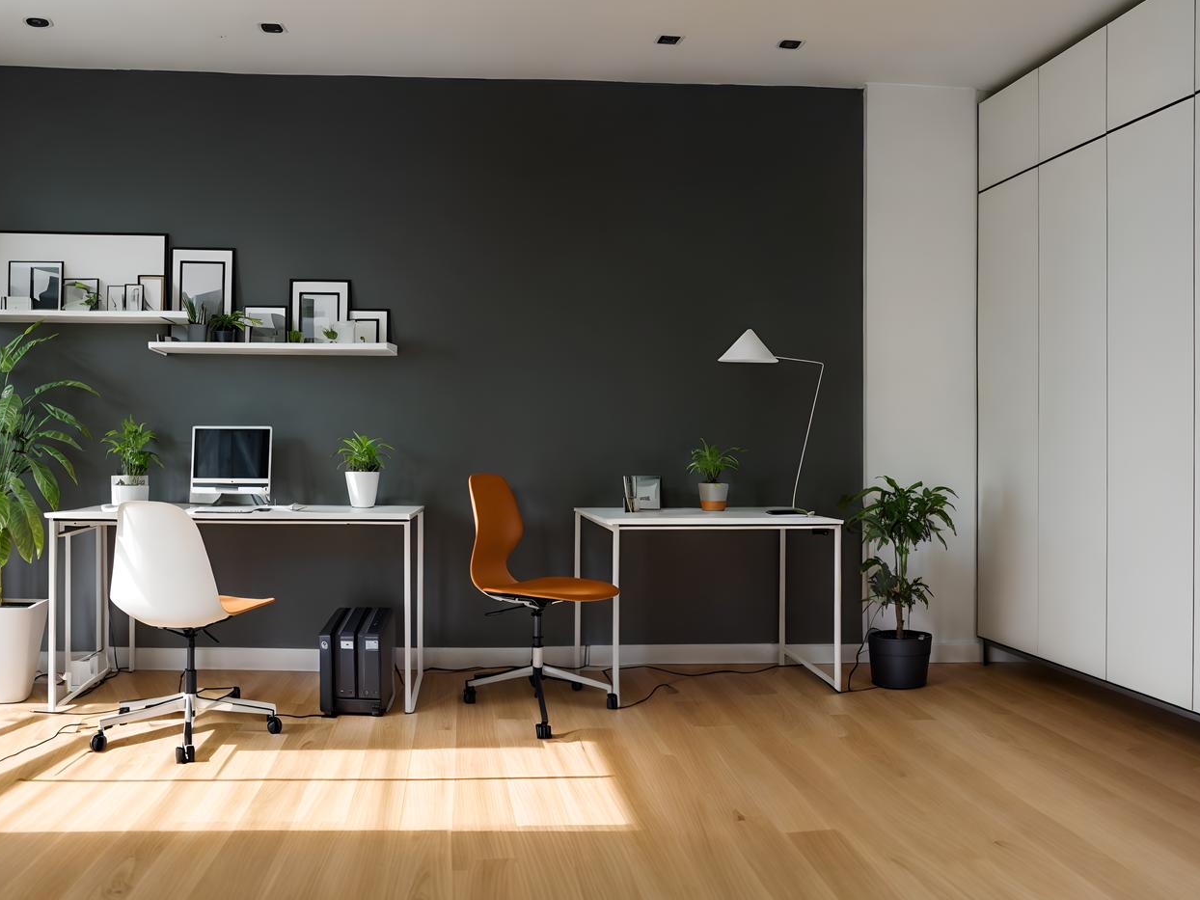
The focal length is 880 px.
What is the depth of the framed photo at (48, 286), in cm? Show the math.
Edge pixels: (46, 262), (46, 309)
True size ≈ 22.9 cm
Apparent size = 309 − 262 = 47 px
Depth = focal length × true size ÷ apparent size = 880 × 22.9 ÷ 47 = 428.8 cm
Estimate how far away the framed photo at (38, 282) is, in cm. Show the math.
Edge pixels: (7, 285), (64, 285)
True size ≈ 28.0 cm
Apparent size = 64 − 7 = 57 px
Depth = focal length × true size ÷ apparent size = 880 × 28.0 ÷ 57 = 432.3 cm
